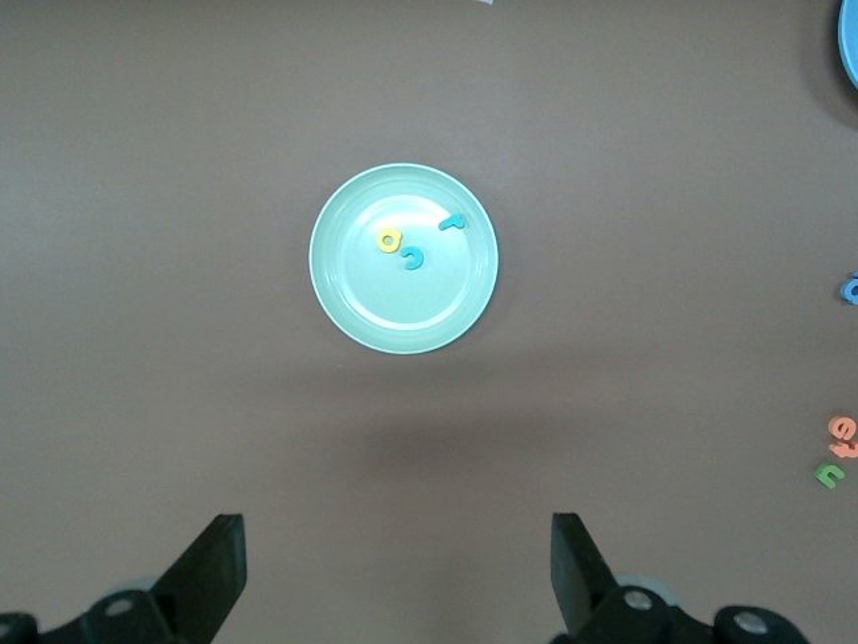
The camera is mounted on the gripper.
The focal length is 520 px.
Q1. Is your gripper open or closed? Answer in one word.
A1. Open

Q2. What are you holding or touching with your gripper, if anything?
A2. The gripper isn't holding or touching anything.

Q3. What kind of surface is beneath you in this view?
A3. A plain grey-brown surface

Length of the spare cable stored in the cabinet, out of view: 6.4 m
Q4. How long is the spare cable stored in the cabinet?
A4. The spare cable is 6.4 m long.

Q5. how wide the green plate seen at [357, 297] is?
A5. roughly 0.200 m

